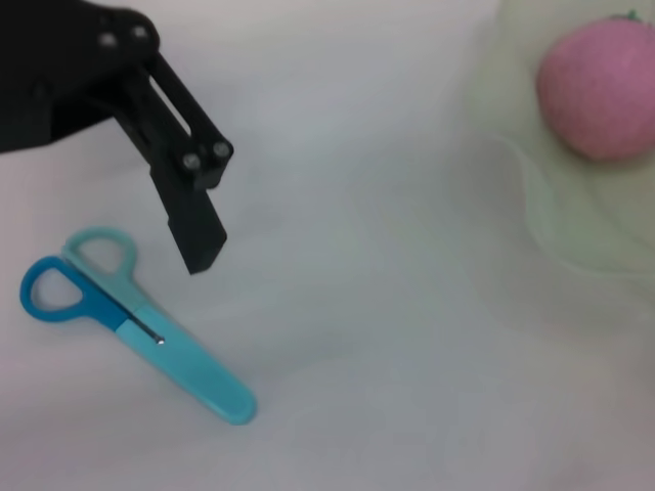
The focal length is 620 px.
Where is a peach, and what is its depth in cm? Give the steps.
Position in the image: (603, 94)
Opposite edges: (595, 21), (595, 160)
Apparent span = 160 - 21 = 139 px
Actual span ≈ 6.0 cm
Distance from the camera = focal length · actual span / apparent span = 620 · 6.0 / 139 = 26.8 cm
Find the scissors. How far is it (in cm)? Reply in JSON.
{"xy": [132, 330], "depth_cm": 26.0}
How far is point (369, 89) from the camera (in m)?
0.337
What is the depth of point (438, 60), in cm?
34.6
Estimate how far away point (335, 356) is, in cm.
25.6
